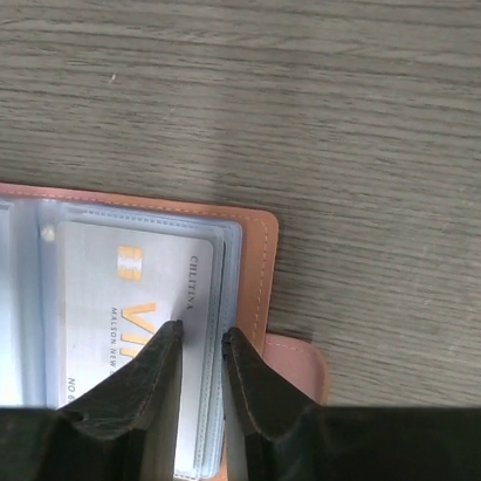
With pixel columns counted from the left edge, is the card holder seen at x=26, y=201's column minus the centre column positive or negative?
A. positive B. negative

B

Facing the same way as the lens, would the pale credit card seen at x=128, y=281 be off to your right or left?
A. left B. right

A

